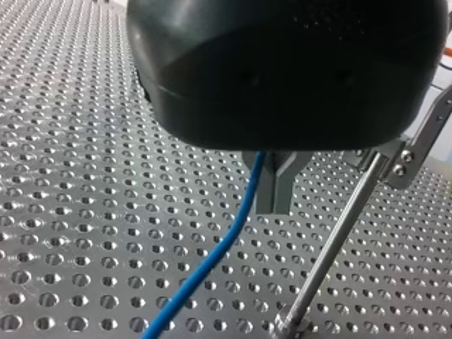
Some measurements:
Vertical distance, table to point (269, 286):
0.0cm
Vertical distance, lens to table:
17.4cm
